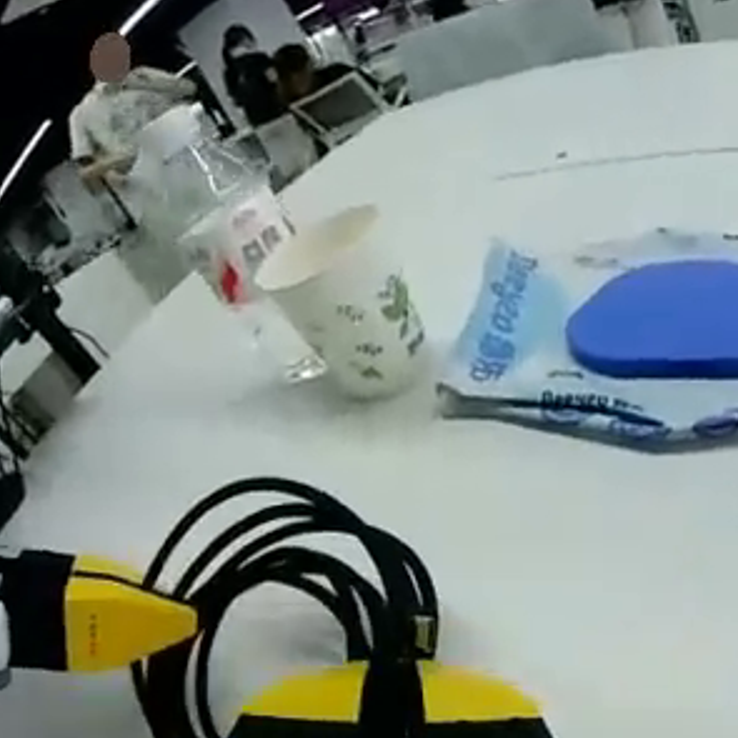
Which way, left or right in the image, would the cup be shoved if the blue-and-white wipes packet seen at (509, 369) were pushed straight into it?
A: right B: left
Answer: B: left
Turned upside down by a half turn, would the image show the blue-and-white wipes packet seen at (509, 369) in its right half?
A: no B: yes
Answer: A: no
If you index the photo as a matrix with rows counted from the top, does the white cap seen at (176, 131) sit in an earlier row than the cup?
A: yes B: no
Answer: A: yes
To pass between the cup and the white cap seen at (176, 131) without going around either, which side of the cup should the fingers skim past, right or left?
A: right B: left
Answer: B: left
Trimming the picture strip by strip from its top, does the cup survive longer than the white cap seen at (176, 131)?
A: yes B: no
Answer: A: yes
